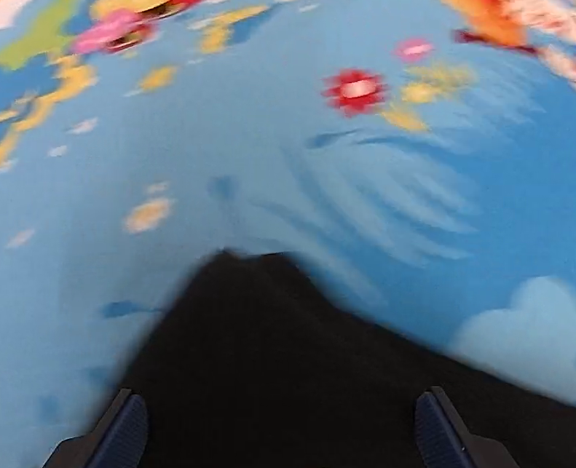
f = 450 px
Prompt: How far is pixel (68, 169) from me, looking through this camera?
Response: 227 mm

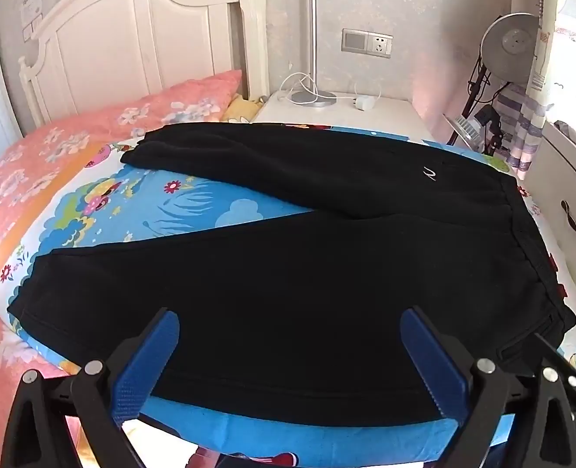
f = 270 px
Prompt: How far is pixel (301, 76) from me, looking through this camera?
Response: 837 mm

